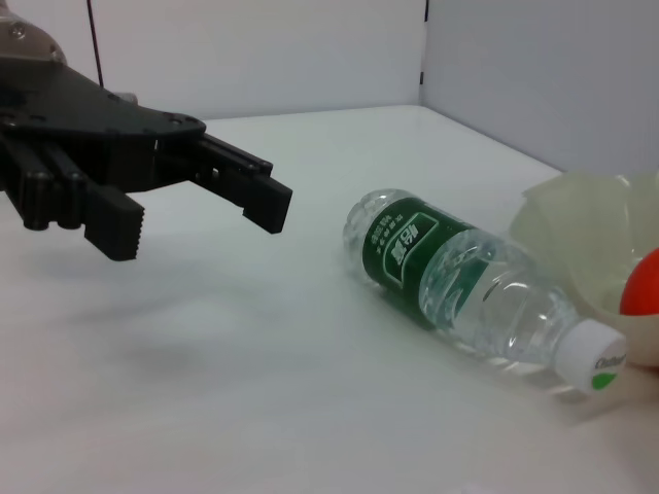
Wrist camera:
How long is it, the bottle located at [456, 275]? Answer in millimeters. 182 mm
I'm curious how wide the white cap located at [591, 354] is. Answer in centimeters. 2.9 cm
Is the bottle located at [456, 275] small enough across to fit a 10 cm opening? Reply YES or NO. YES
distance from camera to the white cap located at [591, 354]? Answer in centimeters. 28.0 cm
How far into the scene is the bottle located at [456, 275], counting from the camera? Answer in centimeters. 33.0 cm
